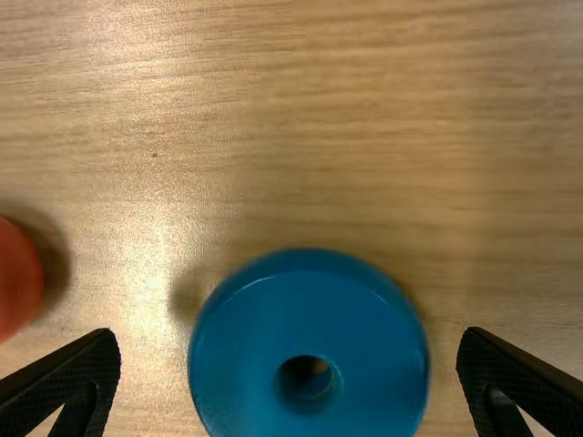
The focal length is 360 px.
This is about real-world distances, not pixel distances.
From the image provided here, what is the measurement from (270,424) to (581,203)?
0.347 ft

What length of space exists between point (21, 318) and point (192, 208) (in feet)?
0.202

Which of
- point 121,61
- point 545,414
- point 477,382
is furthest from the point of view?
point 121,61

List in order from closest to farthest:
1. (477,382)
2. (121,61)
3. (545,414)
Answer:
(545,414)
(477,382)
(121,61)

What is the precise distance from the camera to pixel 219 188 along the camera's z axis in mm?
107

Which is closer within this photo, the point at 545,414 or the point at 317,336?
the point at 545,414

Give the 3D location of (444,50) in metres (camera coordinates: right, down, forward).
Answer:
(0.044, -0.047, 0.097)

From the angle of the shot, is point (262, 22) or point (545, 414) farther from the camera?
point (262, 22)

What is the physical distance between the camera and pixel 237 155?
10.6 cm

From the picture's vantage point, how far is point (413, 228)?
104mm

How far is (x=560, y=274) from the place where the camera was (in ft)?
0.332

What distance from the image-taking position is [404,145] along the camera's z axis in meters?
0.101

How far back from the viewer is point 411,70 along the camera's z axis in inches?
3.86

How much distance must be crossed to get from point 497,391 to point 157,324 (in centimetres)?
9.7

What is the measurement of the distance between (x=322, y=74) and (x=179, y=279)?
76 millimetres

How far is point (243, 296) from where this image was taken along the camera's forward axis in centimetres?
9.1

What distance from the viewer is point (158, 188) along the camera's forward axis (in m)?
0.109

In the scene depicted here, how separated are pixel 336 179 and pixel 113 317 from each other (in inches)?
3.36

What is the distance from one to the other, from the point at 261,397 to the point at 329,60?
0.095 m

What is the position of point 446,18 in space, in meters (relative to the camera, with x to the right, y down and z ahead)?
(0.044, -0.055, 0.095)

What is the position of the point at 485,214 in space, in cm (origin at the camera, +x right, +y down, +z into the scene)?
(5.7, -0.2, 10.1)

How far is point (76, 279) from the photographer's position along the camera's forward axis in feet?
0.381
